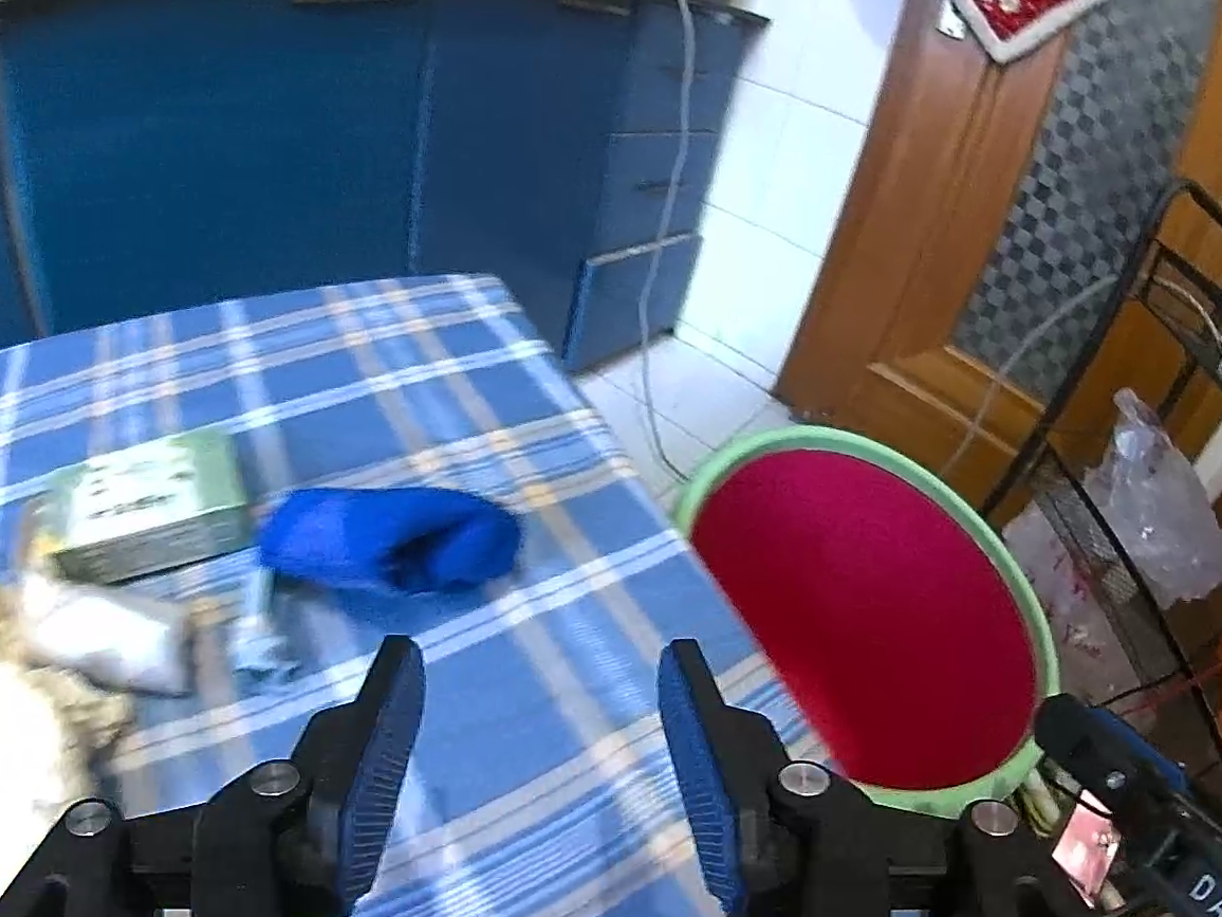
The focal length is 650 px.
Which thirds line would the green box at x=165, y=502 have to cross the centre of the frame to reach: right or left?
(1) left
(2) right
(2) right
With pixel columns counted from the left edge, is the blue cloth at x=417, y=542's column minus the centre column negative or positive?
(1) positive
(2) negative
(2) negative
